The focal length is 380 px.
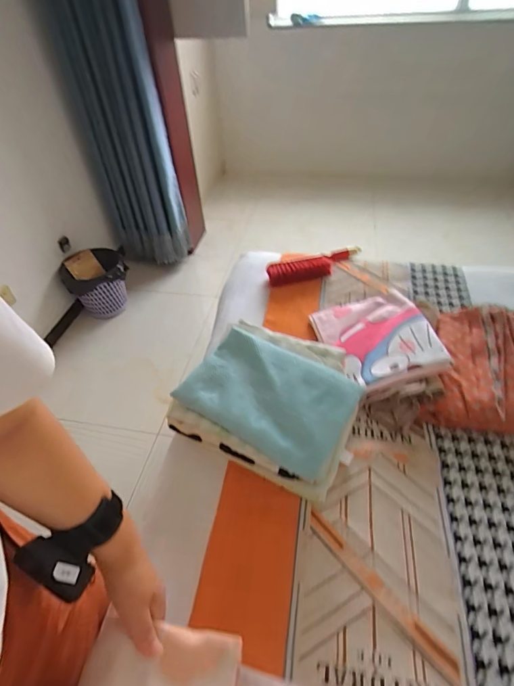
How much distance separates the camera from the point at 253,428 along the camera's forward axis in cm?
59.2

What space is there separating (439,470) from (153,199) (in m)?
1.526

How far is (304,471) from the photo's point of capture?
558mm

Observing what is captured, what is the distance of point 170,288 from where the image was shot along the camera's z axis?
6.029ft

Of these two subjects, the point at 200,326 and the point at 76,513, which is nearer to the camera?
the point at 76,513

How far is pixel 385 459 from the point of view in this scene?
0.659 metres

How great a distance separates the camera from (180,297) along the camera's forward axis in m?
1.812

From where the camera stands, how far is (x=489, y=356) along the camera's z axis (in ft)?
2.350

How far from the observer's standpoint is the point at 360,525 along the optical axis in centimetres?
58.5

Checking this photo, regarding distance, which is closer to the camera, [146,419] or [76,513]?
[76,513]

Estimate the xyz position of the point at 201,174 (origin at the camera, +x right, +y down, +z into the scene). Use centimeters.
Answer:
(-35.5, -107.3, 239.6)

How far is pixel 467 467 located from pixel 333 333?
14.38 inches

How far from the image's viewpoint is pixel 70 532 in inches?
14.47

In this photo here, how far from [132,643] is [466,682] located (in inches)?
15.68

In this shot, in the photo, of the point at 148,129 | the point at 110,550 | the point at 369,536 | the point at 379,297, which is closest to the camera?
the point at 110,550

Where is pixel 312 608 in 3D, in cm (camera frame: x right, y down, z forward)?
(7.6, 36.0, 51.0)

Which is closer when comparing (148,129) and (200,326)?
(148,129)

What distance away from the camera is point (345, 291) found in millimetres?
965

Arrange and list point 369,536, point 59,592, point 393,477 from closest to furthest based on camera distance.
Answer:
point 59,592, point 369,536, point 393,477

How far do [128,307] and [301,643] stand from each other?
152.0 centimetres

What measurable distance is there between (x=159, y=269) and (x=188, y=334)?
0.399m

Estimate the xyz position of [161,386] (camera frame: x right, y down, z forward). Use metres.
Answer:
(-0.393, 0.180, 1.556)

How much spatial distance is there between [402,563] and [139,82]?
1.536 m
